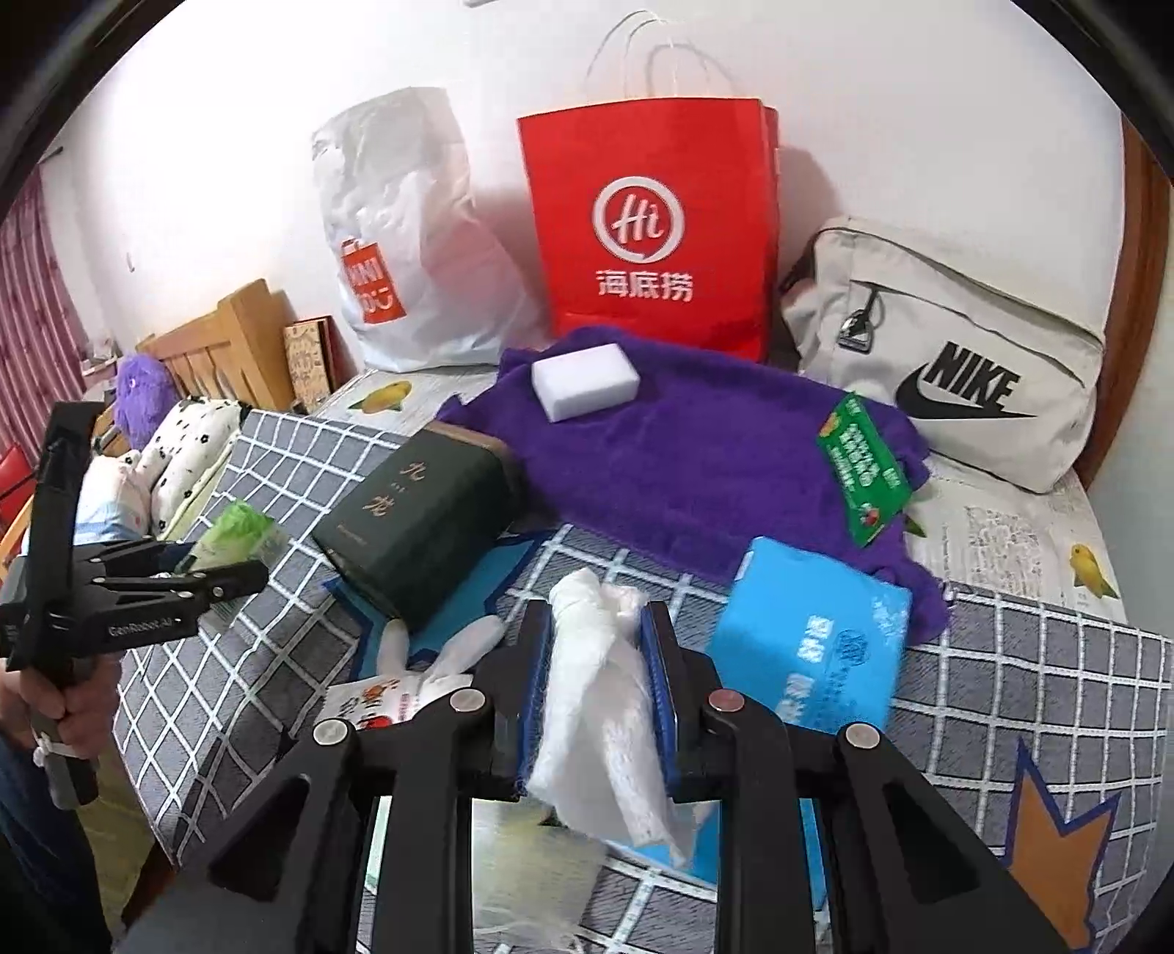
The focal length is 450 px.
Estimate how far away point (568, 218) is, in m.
0.376
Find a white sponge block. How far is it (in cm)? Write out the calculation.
Pixel: (593, 379)
Endpoints: (536, 394), (633, 367)
Apparent size = sqrt((633 - 536)^2 + (394 - 367)^2) = 101 px
Real size ≈ 8.7 cm
Depth = focal length * real size / apparent size = 450 * 8.7 / 101 = 38.8 cm
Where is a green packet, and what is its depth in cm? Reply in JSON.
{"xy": [874, 485], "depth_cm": 26.0}
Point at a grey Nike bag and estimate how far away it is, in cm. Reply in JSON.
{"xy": [915, 323], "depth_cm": 28.6}
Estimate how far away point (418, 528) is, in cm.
23.6
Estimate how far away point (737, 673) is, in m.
0.163
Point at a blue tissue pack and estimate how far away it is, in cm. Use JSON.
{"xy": [808, 637], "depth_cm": 16.7}
